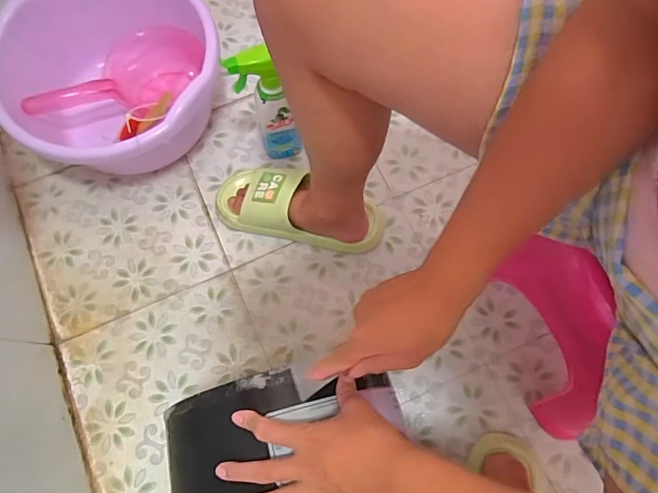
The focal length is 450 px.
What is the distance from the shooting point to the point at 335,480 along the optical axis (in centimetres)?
35.7

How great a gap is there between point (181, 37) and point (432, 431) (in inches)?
31.31

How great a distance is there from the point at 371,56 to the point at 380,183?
45.7cm

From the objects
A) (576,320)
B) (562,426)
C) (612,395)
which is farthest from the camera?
(562,426)

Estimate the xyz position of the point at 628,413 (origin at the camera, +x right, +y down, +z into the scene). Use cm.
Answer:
(22.3, 12.4, 34.0)

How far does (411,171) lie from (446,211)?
9.4 cm

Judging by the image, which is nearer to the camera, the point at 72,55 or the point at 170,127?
the point at 170,127

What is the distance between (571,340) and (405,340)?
0.267 meters

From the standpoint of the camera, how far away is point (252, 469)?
38.2 centimetres

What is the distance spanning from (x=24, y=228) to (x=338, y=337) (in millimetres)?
573

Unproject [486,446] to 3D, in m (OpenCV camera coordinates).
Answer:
(0.218, 0.278, 0.630)

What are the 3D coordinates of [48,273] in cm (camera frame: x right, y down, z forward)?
(-47.0, 4.5, 73.9)

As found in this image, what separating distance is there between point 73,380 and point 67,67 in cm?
54.1

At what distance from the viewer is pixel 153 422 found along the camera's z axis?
0.660 metres

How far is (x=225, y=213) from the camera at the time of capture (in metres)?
0.739

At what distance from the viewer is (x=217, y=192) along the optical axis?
754 mm

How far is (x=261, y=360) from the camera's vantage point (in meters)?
0.678

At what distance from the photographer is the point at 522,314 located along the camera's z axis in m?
0.704

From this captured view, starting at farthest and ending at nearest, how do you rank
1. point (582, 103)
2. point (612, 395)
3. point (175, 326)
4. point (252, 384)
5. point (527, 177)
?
point (175, 326) → point (252, 384) → point (612, 395) → point (527, 177) → point (582, 103)

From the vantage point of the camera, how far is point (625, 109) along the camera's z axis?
252 mm

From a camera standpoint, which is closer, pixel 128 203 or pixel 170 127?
pixel 170 127

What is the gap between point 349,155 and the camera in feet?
1.608

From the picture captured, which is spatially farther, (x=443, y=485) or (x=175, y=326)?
(x=175, y=326)
